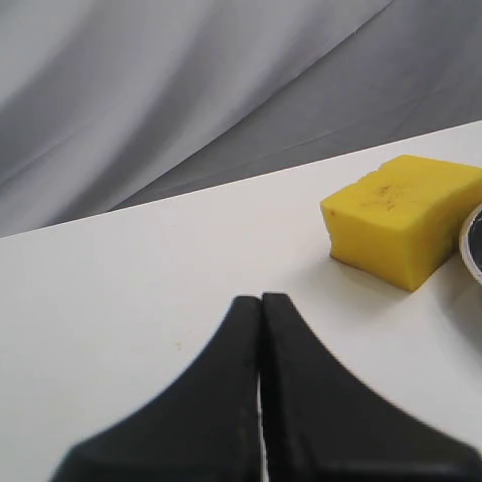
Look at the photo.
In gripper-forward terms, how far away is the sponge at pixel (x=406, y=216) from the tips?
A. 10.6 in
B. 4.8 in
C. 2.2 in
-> A
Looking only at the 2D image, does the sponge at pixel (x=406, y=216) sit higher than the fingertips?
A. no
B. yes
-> B
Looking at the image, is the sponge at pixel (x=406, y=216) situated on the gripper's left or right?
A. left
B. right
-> B
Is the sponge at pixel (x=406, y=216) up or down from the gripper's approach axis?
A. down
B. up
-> A
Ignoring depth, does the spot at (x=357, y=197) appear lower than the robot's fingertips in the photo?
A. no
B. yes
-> A
